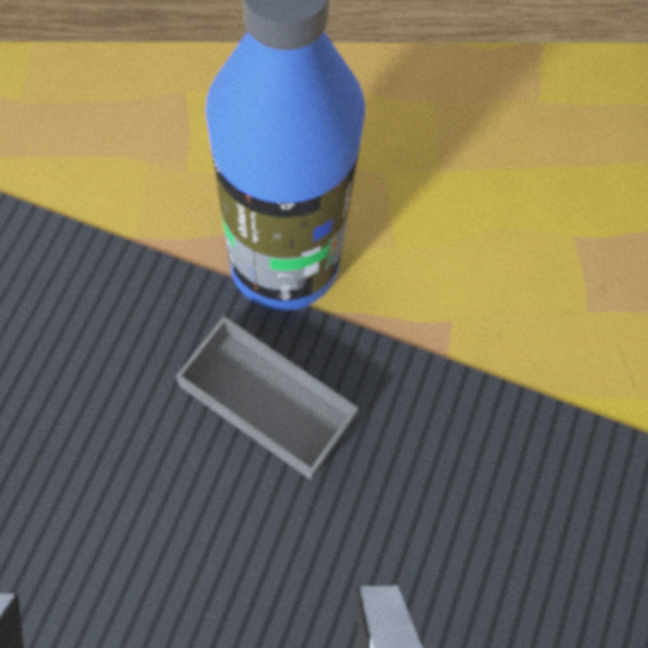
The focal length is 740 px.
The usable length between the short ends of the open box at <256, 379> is 87 millimeters.
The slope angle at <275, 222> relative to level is 90°.
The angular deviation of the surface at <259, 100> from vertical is 26°.
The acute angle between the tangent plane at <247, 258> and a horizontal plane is 90°.
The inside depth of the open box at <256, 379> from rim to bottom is 19 millimeters.
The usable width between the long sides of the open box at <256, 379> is 39 millimeters.
